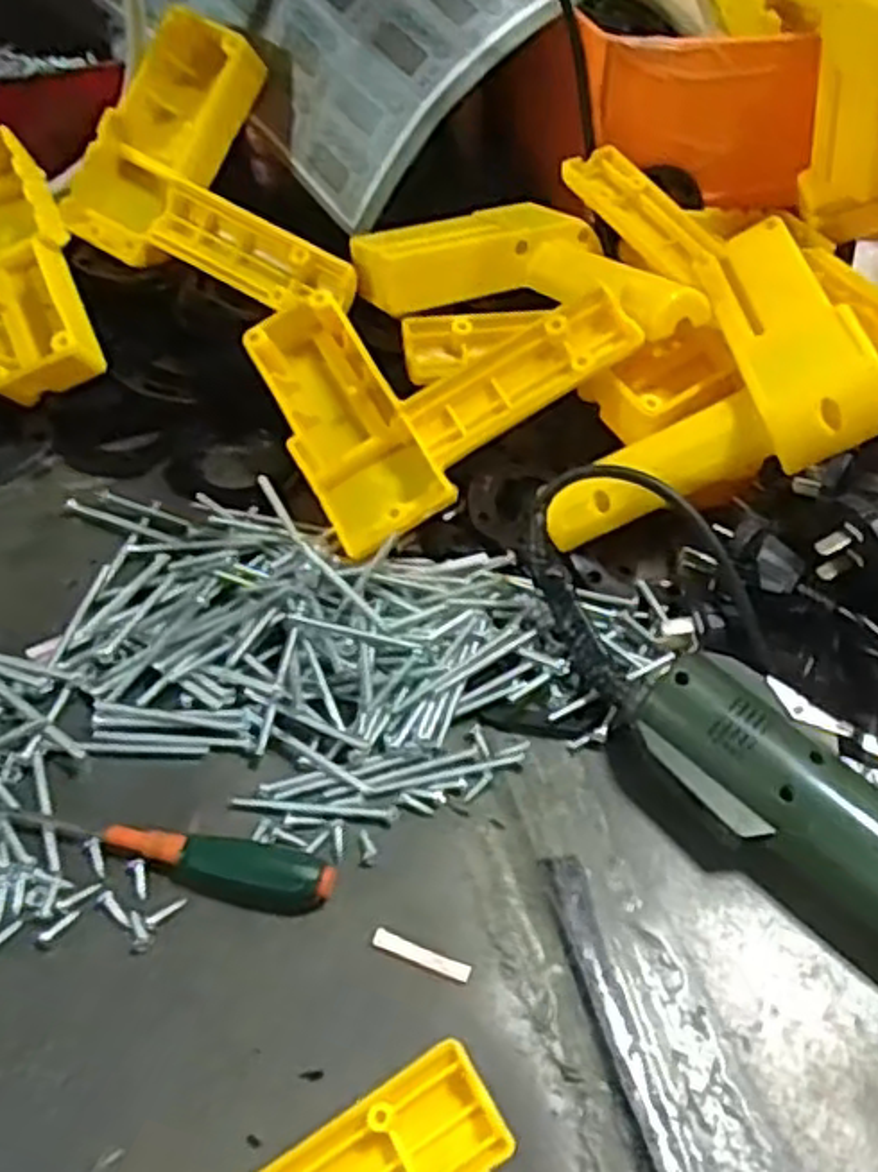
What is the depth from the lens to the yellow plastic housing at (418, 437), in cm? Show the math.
Opposite edges: (304, 479), (608, 295)
Actual span across the line of sight ~ 14.9 cm
Apparent span = sqrt((608 - 304)**2 + (479 - 295)**2) = 355 px
Focal length ~ 1000 px
Distance = focal length * actual span / apparent span = 1000 * 14.9 / 355 = 42.0 cm
